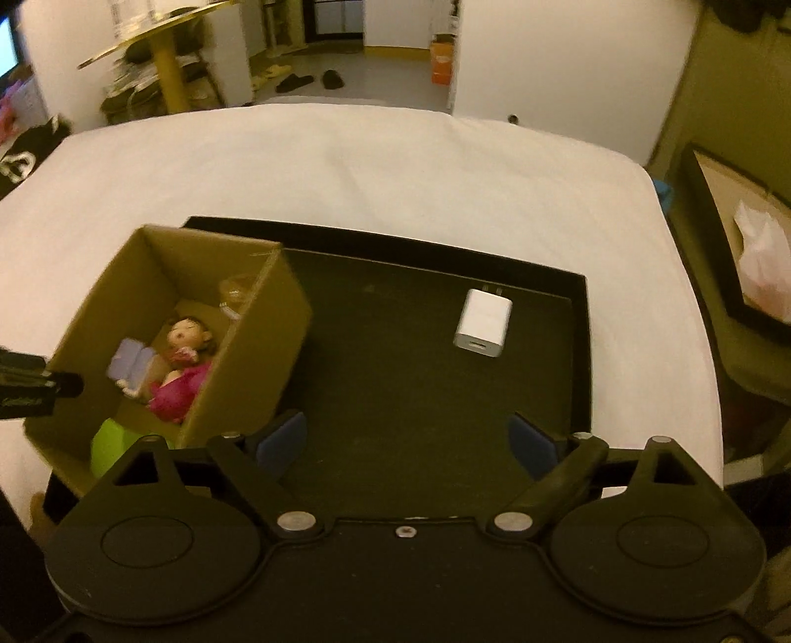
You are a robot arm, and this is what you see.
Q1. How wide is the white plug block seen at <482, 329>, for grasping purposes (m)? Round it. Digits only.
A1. 0.04

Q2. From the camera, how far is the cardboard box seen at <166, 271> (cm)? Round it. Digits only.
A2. 27

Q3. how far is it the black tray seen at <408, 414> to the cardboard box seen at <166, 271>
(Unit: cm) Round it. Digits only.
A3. 24

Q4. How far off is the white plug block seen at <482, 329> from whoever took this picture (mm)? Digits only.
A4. 274

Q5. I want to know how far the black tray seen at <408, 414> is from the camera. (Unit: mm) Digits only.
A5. 259

